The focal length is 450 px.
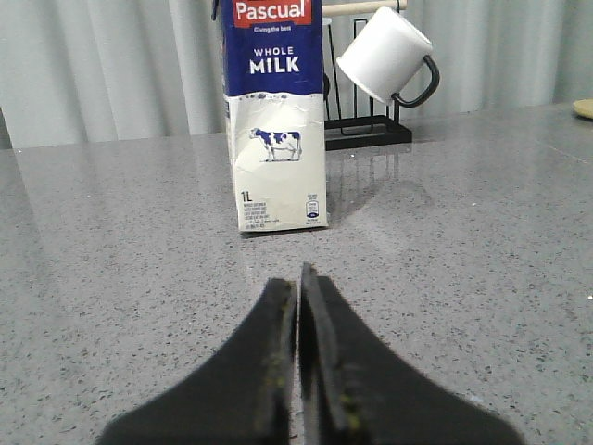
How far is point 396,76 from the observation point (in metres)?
0.555

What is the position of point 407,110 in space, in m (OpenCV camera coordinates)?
(0.185, -0.154, 0.769)

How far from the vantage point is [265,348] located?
0.264 ft

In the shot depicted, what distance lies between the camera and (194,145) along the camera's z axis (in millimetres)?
681

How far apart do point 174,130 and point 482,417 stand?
761 mm

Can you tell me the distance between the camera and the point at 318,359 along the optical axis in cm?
8.6

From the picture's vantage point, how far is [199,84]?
724 millimetres

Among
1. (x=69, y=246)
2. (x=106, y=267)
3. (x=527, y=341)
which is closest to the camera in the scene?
(x=527, y=341)

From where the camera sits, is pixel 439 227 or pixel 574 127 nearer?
pixel 439 227

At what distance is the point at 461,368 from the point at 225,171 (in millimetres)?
389

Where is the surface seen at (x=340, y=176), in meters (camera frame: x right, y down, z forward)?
(0.048, -0.028, 0.499)

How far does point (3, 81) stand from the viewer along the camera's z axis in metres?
0.708

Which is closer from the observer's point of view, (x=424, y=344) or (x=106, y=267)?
(x=424, y=344)

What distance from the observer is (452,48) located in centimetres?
75.0

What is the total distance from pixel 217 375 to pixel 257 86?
28.2cm

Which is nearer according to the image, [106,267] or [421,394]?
[421,394]

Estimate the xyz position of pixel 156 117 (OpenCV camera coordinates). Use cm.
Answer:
(-23.3, -13.9, 75.1)

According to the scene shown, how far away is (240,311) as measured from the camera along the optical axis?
0.274 metres

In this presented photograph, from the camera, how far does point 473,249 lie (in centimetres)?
32.4

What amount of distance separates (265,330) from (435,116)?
731mm

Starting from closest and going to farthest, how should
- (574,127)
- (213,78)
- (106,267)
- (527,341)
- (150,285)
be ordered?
(527,341) → (150,285) → (106,267) → (574,127) → (213,78)

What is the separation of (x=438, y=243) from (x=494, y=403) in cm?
15.1

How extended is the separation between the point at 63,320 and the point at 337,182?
289 millimetres
